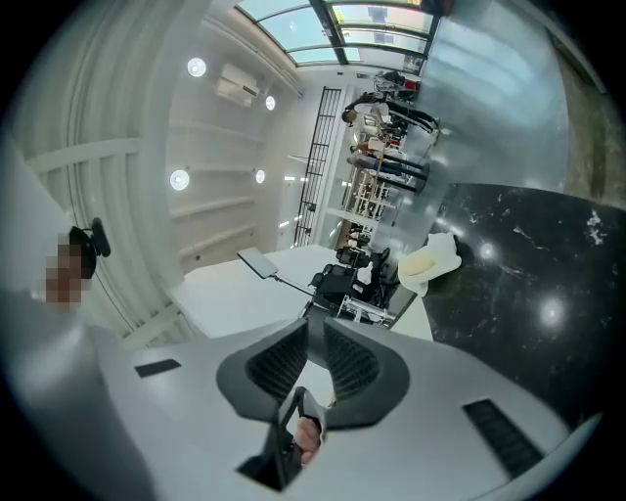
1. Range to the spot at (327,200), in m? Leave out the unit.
6.229
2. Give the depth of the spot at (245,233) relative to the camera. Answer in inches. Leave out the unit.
277.5
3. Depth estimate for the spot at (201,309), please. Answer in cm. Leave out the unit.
131.5
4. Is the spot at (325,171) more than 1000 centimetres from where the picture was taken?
no
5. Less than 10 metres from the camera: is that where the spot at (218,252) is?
yes
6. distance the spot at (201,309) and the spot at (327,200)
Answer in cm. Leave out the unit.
591.2
